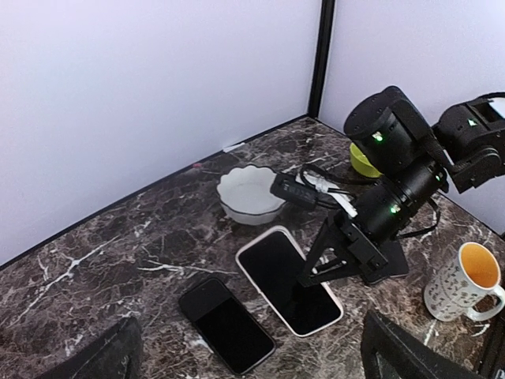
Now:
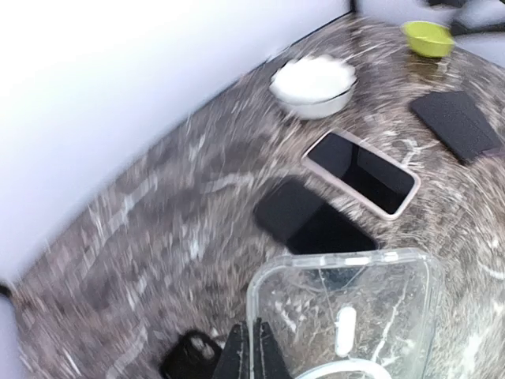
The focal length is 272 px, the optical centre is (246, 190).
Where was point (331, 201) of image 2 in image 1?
[244, 303]
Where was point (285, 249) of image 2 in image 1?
[199, 336]
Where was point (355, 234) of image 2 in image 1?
[258, 333]
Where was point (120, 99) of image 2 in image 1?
[85, 162]
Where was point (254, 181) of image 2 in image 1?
[185, 271]
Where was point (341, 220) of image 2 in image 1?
[248, 318]
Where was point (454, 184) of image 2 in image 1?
[355, 302]
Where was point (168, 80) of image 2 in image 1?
[130, 154]
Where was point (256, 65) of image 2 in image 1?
[212, 153]
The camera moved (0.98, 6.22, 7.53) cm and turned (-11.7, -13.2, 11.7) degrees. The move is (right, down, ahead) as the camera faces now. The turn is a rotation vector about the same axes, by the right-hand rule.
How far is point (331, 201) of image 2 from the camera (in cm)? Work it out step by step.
Match in image 1: (244, 303)
Lens distortion: too large to triangulate
Estimated depth ≈ 32.6 cm
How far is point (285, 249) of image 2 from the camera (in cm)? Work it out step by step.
Match in image 1: (199, 336)
Lens distortion: too large to triangulate
Estimated depth ≈ 30.7 cm
